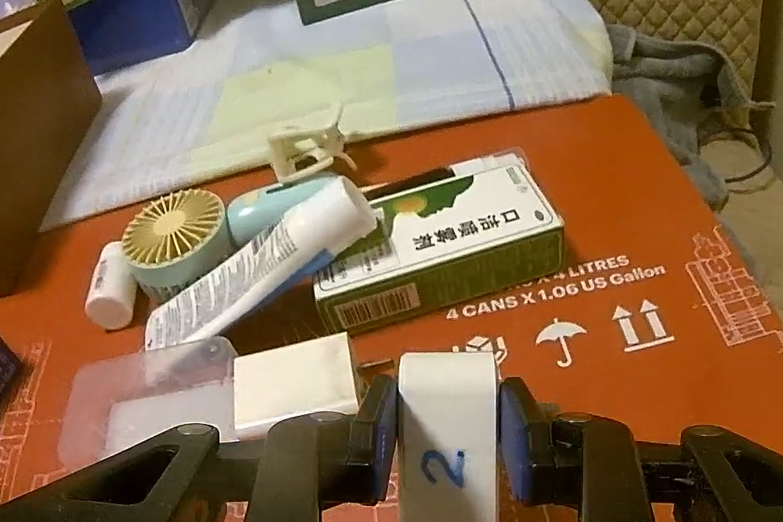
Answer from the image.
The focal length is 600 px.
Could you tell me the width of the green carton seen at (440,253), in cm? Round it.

6 cm

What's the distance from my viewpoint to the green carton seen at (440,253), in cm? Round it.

26 cm

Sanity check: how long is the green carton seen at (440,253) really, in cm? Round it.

11 cm

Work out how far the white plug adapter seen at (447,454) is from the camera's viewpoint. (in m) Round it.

0.12 m

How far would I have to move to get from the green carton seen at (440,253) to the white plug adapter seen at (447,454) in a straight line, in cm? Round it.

15 cm

